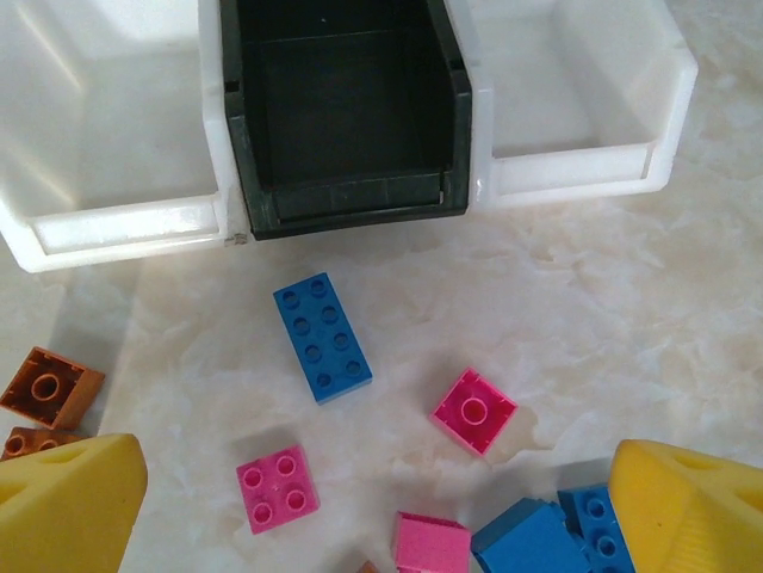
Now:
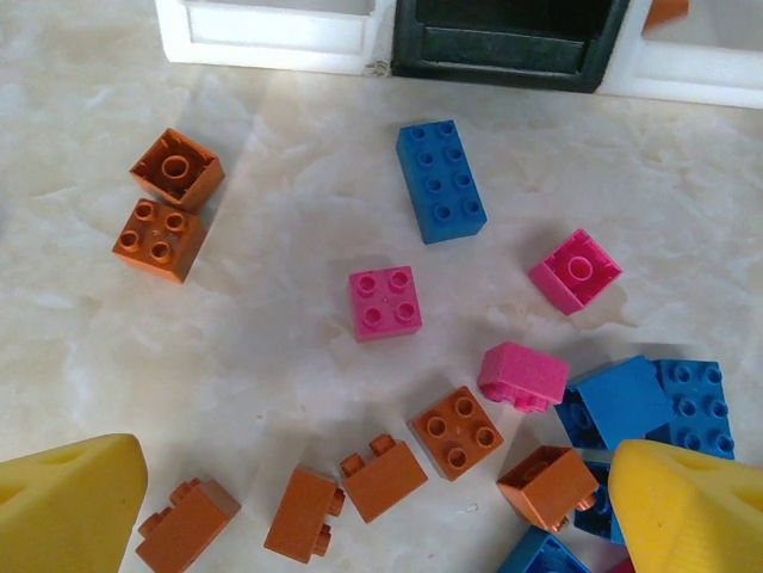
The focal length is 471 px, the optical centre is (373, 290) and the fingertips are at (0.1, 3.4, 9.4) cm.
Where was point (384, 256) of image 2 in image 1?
[278, 427]
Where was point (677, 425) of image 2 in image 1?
[601, 567]
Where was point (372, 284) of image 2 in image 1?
[258, 478]
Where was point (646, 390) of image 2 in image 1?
[554, 545]
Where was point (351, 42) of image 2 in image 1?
[204, 223]
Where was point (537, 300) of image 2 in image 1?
[443, 442]
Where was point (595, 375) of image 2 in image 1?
[499, 537]
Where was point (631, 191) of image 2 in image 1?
[526, 299]
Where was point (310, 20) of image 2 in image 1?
[160, 213]
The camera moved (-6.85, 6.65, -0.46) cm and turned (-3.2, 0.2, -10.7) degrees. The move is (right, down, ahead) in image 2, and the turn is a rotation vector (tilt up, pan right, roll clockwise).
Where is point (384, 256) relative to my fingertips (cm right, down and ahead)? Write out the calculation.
Match in image 1: (278, 427)
Lens distortion: small
Without the rotation = (278, 427) rotated by (3.2, -0.2, 10.7) degrees = (257, 379)
Disparity in x = 257 - 384 = -127 px
Pixels from centre = 257 - 373 = -116 px
Depth = (focal length × move right - pixels from centre × move ahead) / disparity = (471 × (-6.85) - (-116) × (-0.46)) / (-127) = (-3226.35 - 53.36) / (-127) = -3279.71 / (-127) = 25.8 cm
Right of the camera = (x - centre x) × depth / focal length = (384 - 373) × 25.8 / 471 = 0.6 cm
Down from the camera = (y - centre y) × depth / focal length = (256 - 290) × 25.8 / 471 = -1.9 cm
From the fingertips = (right, down, depth) - fingertips = (0.6, -1.9, 25.8) - (0.1, 3.4, 9.4) = (0.5, -5.3, 16.4) cm
Between the fingers? no
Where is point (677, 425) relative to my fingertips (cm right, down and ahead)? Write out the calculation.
Match in image 1: (601, 567)
Lens distortion: small
Without the rotation = (601, 567) rotated by (3.2, -0.2, 10.7) degrees = (541, 568)
Disparity in y = 568 - 425 = 143 px
Pixels from centre = 568 - 290 = 278 px
Depth = (focal length × move down - pixels from centre × move ahead) / disparity = (471 × 6.65 - 278 × (-0.46)) / 143 = (3132.15 - (-127.88)) / 143 = 3260.03 / 143 = 22.8 cm
Right of the camera ≈ 14.9 cm
Down from the camera ≈ 6.6 cm
From the fingertips = (right, down, depth) - fingertips = (14.9, 6.6, 22.8) - (0.1, 3.4, 9.4) = (14.8, 3.2, 13.4) cm
Between the fingers? no
